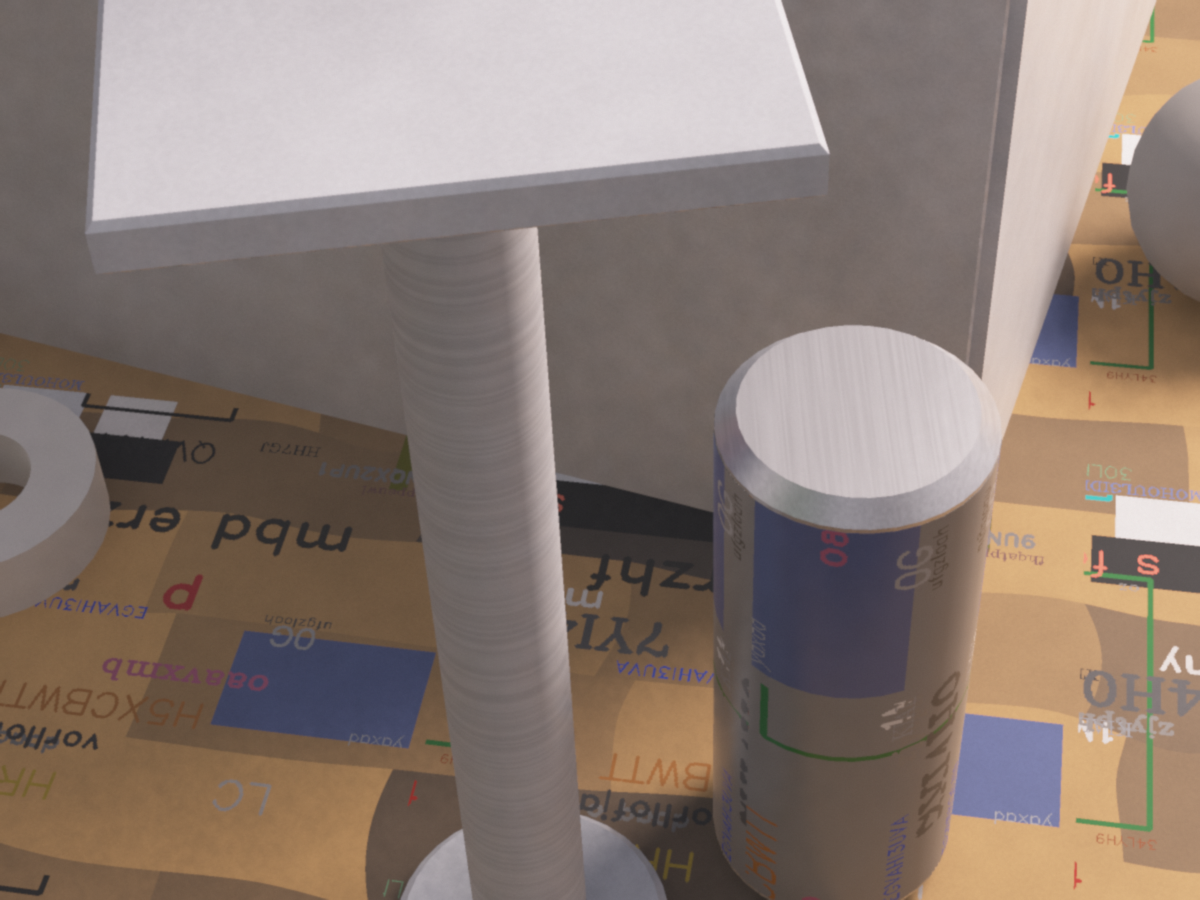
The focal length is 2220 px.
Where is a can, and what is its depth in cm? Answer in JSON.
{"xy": [845, 607], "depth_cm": 40.8}
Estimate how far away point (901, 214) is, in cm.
48.2
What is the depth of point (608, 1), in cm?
27.8
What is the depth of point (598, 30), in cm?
27.3
